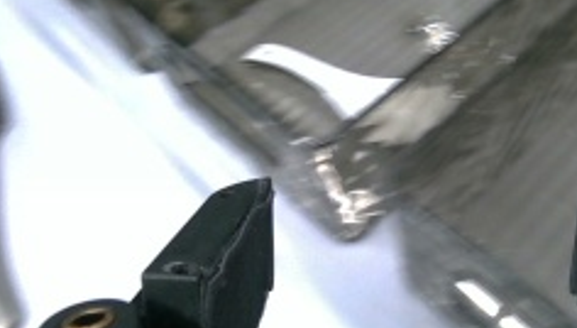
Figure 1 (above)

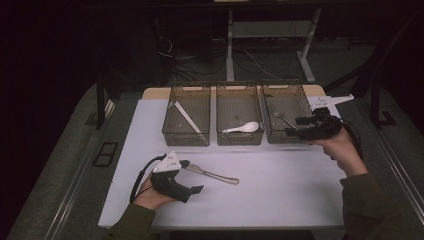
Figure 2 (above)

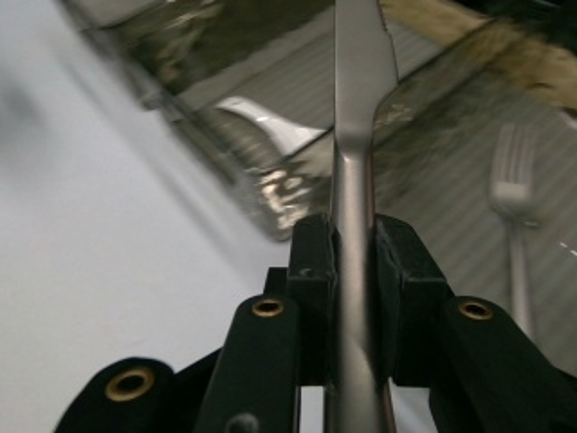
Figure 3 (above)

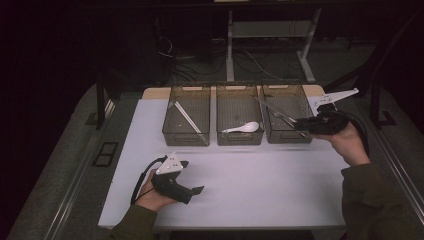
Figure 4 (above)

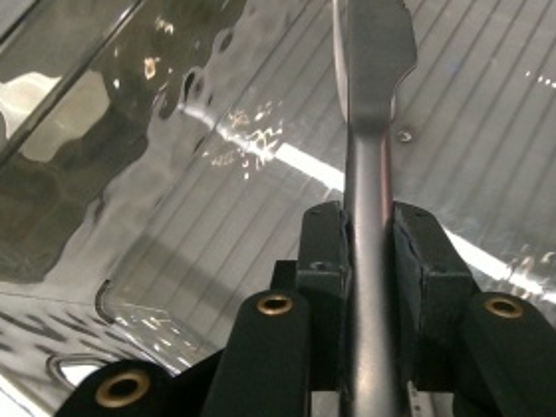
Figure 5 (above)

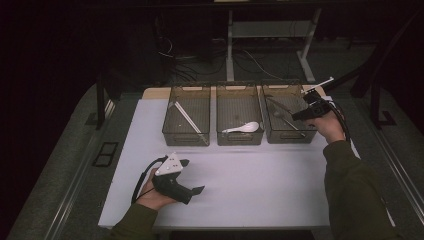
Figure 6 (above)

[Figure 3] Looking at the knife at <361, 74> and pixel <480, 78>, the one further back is pixel <480, 78>.
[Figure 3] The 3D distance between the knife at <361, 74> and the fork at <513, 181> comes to 16.8 cm.
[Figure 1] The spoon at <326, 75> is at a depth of 29.6 cm.
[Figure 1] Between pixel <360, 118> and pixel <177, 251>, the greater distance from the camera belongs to pixel <360, 118>.
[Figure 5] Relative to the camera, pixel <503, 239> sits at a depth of 15.8 cm.
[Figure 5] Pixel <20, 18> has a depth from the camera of 12.8 cm.
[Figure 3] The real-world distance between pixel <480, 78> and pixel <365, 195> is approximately 20.0 cm.
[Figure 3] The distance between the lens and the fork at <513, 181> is 26.3 cm.
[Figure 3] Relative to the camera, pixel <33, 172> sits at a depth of 31.7 cm.
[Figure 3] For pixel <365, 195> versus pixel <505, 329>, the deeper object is pixel <365, 195>.
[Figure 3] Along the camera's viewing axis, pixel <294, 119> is 31.7 cm out.
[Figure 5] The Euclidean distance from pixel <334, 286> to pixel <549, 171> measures 13.5 cm.
